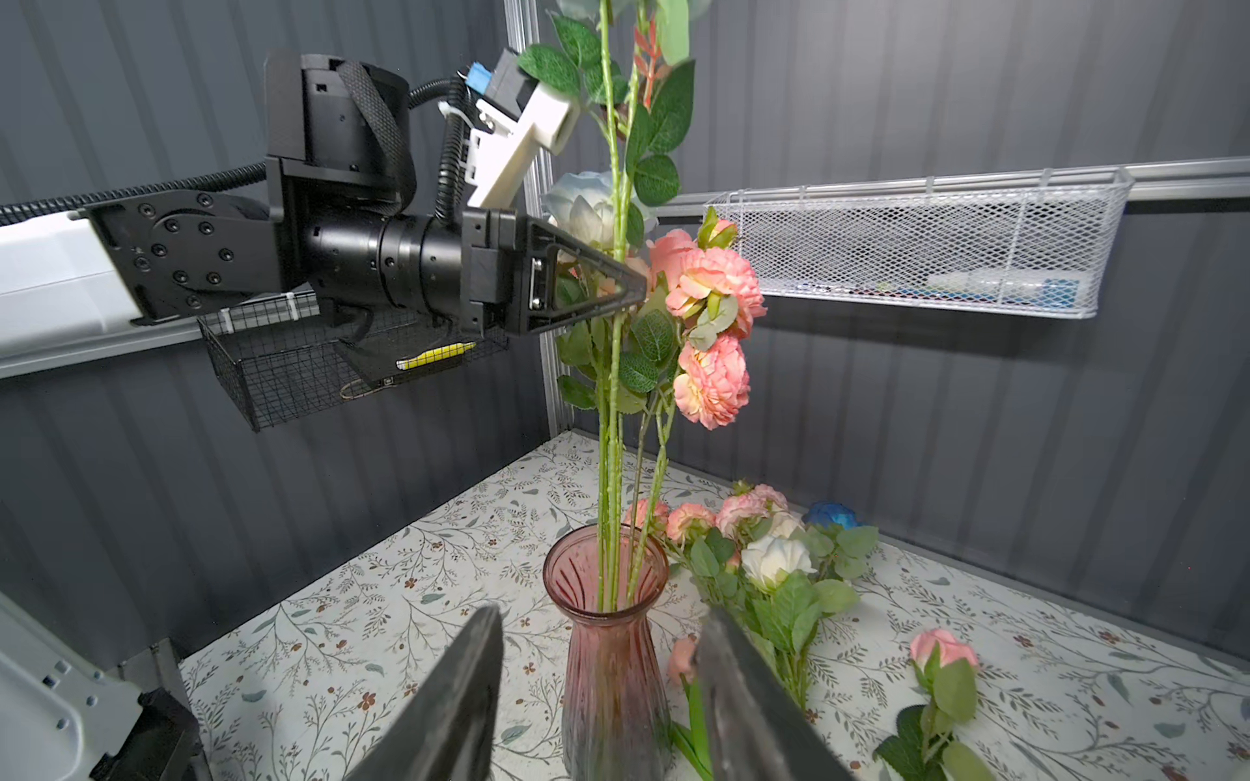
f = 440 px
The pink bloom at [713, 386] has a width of 2.2 in.
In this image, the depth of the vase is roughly 13.8 in.
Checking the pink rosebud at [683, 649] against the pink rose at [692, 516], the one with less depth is the pink rosebud.
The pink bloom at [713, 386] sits 12.6 in from the camera.
